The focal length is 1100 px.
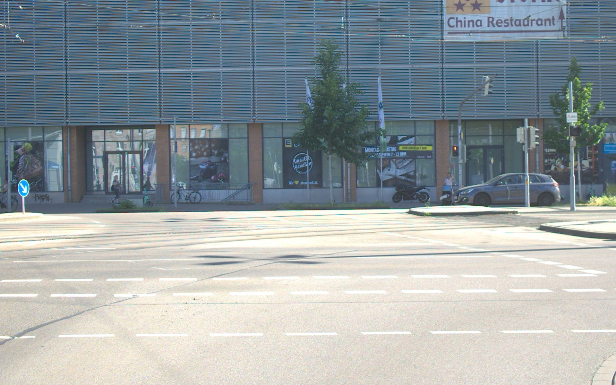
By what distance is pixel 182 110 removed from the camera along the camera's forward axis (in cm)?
6281

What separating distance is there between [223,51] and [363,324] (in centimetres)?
5280

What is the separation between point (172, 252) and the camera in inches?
773

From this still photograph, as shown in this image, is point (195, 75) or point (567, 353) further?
point (195, 75)

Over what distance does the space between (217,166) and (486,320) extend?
52.5 m

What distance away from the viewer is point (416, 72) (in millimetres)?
62287

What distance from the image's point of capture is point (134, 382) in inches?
311

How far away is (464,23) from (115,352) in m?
54.8

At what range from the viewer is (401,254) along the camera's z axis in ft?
62.6

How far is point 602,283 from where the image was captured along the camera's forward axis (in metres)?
14.6

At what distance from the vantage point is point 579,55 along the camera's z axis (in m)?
62.0

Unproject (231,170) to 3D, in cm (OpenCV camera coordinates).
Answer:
(-429, -101, 6331)

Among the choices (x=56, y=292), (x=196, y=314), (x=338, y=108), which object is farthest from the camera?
(x=338, y=108)

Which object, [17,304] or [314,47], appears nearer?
[17,304]

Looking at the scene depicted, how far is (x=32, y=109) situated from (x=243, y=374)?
188ft

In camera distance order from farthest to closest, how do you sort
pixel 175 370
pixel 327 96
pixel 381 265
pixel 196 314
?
pixel 327 96, pixel 381 265, pixel 196 314, pixel 175 370

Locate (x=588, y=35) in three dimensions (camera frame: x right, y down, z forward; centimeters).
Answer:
(1593, -859, 6191)

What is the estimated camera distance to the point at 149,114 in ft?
207

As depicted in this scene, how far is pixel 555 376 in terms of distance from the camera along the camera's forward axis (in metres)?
8.40

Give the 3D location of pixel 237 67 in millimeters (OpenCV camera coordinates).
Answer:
(-3868, -6836, 62560)

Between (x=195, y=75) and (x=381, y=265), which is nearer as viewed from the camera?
(x=381, y=265)

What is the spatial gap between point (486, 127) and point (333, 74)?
46.5ft

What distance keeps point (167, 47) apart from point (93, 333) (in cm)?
5363
